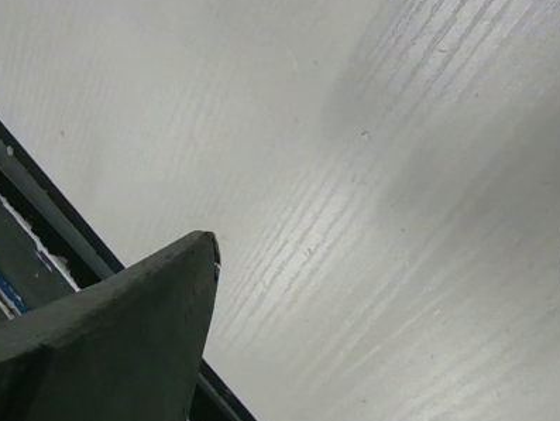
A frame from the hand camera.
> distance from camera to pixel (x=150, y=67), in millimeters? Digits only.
237
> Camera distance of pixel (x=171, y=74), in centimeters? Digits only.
23
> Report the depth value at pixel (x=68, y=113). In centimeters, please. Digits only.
29
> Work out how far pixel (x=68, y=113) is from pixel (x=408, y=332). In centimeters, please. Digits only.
18
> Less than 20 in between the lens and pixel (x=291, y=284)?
Yes.
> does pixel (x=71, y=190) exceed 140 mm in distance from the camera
Yes.
